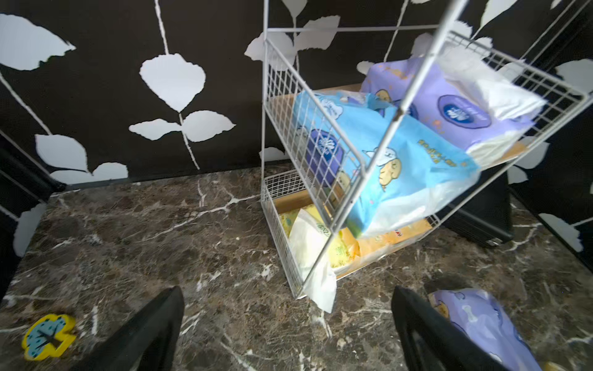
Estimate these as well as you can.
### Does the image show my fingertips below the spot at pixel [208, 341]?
No.

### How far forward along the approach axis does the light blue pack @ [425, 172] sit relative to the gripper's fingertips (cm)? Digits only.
7.1

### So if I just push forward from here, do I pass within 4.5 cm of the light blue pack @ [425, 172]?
No.

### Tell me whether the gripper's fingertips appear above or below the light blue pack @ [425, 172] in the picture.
Below.

